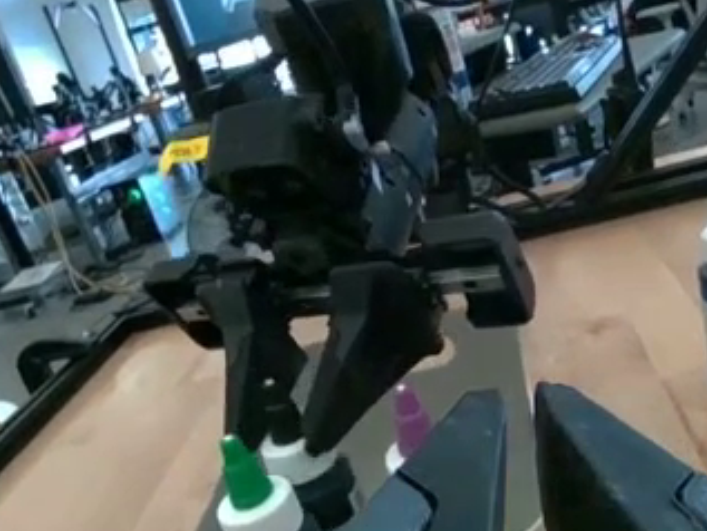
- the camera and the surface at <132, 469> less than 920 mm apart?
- yes
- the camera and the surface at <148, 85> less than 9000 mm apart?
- yes
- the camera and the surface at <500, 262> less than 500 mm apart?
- yes
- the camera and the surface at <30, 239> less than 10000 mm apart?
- yes
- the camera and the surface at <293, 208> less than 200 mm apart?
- no
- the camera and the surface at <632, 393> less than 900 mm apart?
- yes
